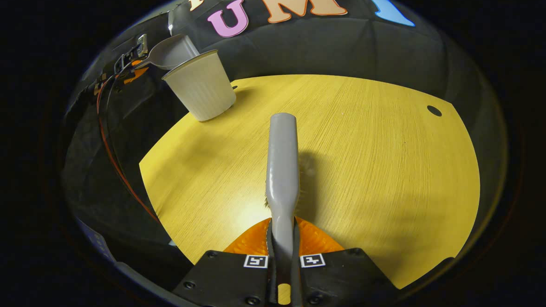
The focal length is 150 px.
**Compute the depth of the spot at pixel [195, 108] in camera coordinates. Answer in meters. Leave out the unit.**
0.318

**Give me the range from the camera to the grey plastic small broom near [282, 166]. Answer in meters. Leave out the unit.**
0.124

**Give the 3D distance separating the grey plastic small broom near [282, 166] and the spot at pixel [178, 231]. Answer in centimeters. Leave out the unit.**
20.6

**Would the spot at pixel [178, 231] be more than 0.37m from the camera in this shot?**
No

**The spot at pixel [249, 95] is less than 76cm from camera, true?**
Yes

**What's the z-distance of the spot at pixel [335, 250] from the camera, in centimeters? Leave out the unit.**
7.2

